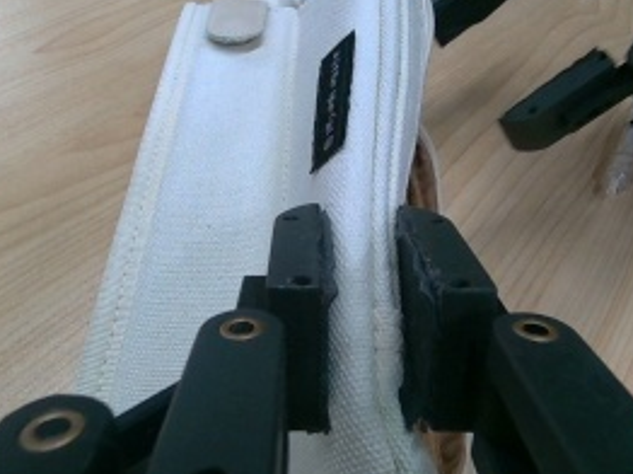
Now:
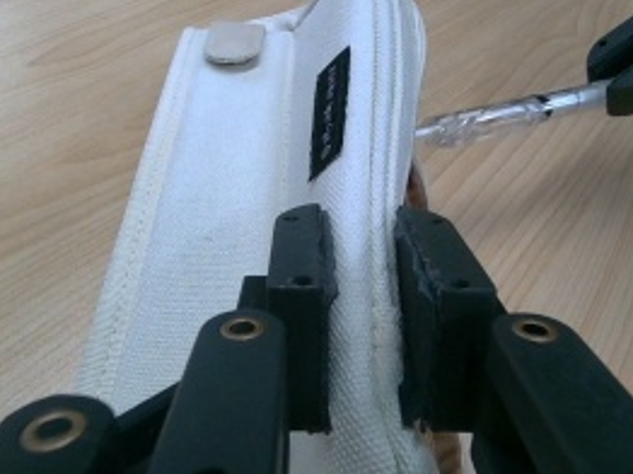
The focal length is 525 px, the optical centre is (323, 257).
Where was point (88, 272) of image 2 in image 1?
[98, 261]
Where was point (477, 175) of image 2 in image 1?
[496, 158]
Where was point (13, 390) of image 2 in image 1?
[24, 382]
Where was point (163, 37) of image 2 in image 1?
[172, 21]
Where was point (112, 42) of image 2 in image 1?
[120, 27]
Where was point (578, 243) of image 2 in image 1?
[603, 227]
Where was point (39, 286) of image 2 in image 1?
[50, 276]
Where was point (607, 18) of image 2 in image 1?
out of view
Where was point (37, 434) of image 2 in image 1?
on the gripper
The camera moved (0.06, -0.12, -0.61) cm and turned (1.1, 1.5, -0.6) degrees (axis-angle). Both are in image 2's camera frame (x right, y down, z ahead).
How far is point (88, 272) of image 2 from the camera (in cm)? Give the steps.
Same point in image 1: (98, 261)
Lens distortion: small
Corrected for the turn = (98, 261) rotated by (-1.1, -1.5, 0.6) degrees = (81, 269)
Disparity in x = 81 - 88 = -7 px, too small to triangulate
Depth ≈ 18.9 cm
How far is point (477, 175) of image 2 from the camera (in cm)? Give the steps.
Same point in image 1: (496, 158)
Lens distortion: small
Corrected for the turn = (496, 158) rotated by (-1.1, -1.5, 0.6) degrees = (481, 171)
Disparity in x = 481 - 477 = 4 px, too small to triangulate
Depth ≈ 25.9 cm
